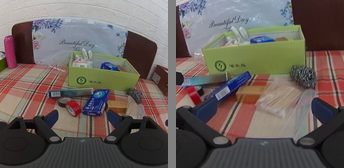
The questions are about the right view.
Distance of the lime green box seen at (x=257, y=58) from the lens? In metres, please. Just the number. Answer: 0.369
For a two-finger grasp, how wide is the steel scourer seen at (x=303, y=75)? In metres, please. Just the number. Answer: 0.045
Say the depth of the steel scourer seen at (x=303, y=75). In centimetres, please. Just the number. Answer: 31.0
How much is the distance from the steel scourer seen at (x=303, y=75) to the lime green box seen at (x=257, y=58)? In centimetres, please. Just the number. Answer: 12.3
